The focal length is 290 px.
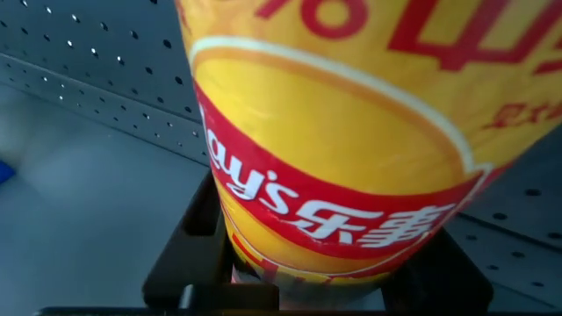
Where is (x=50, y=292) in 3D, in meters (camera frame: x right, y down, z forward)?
(-0.168, 0.098, 0.207)

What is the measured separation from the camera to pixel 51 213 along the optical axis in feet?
0.814

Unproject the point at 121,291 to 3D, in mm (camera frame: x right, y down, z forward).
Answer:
(-114, 95, 203)

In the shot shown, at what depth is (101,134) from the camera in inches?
11.48

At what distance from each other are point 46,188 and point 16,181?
3.6 centimetres

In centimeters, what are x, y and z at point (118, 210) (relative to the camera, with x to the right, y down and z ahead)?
(-14.0, 4.5, 24.4)

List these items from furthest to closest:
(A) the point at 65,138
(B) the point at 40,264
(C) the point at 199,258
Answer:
(A) the point at 65,138 > (B) the point at 40,264 > (C) the point at 199,258

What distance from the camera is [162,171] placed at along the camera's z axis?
26.3 cm

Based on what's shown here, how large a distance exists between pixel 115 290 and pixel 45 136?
0.197 m

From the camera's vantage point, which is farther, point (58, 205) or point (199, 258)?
point (58, 205)

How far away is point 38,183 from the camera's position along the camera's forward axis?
0.880 feet

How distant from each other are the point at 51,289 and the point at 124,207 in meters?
0.073

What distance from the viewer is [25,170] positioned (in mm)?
277

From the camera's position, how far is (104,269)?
0.213 m

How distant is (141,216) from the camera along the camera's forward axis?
237 mm

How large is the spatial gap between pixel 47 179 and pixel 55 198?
27 mm

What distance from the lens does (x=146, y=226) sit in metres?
0.231

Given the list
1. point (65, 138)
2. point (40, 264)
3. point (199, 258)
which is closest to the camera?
point (199, 258)

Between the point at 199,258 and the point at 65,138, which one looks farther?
the point at 65,138

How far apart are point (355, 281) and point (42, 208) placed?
29.1cm

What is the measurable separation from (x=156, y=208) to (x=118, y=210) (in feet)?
0.113

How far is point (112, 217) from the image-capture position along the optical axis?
24.0 centimetres
